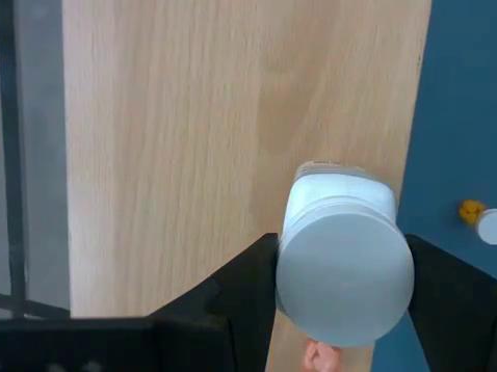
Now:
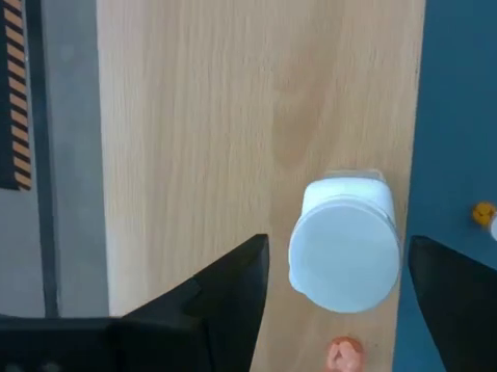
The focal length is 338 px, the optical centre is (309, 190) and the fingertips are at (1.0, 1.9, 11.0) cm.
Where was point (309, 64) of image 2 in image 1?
[303, 41]
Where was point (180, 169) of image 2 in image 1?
[153, 147]
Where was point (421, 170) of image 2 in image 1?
[411, 162]
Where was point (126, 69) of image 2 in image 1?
[95, 30]
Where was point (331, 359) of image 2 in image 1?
[308, 358]
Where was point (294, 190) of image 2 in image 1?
[279, 175]
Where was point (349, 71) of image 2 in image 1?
[347, 51]
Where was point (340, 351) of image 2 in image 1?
[318, 350]
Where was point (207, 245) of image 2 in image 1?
[180, 232]
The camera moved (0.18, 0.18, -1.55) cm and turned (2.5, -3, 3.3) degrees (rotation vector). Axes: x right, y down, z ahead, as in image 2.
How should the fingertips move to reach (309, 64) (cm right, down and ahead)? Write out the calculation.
In image 1: (303, 41)
Lens distortion: small
Corrected for the turn = (303, 41) rotated by (-2.5, 3, -3.3) degrees = (313, 58)
Parallax in y = 58 - 64 = -6 px, too small to triangulate
Estimated depth ≈ 18.9 cm
Right of the camera = (x - centre x) × depth / focal length = (309 - 309) × 18.9 / 338 = 0.0 cm
Down from the camera = (y - centre y) × depth / focal length = (64 - 190) × 18.9 / 338 = -7.0 cm
Offset = (right, down, depth) - fingertips = (0.0, -7.0, 18.9) - (1.0, 1.9, 11.0) = (-1.0, -8.9, 7.9) cm
Would the fingertips close on that exact spot? no
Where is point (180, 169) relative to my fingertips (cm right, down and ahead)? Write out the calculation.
In image 1: (153, 147)
Lens distortion: small
Corrected for the turn = (153, 147) rotated by (-2.5, 3, -3.3) degrees = (173, 171)
Parallax in x = 173 - 180 = -7 px, too small to triangulate
Estimated depth ≈ 21.2 cm
Right of the camera = (x - centre x) × depth / focal length = (180 - 309) × 21.2 / 338 = -8.1 cm
Down from the camera = (y - centre y) × depth / focal length = (169 - 190) × 21.2 / 338 = -1.3 cm
Offset = (right, down, depth) - fingertips = (-8.1, -1.3, 21.2) - (1.0, 1.9, 11.0) = (-9.1, -3.2, 10.2) cm
Would the fingertips close on that exact spot? no
